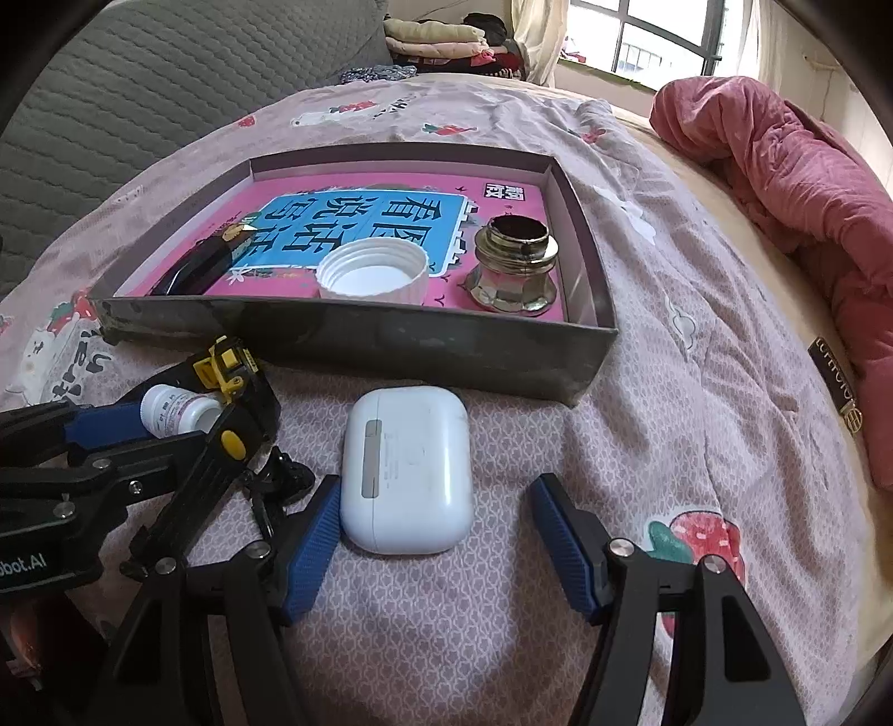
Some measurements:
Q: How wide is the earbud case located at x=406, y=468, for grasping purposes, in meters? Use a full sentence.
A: The breadth of the earbud case located at x=406, y=468 is about 0.042 meters.
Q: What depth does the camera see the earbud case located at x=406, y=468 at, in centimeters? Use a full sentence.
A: From the viewpoint of this photo, the earbud case located at x=406, y=468 is 10.4 centimeters away.
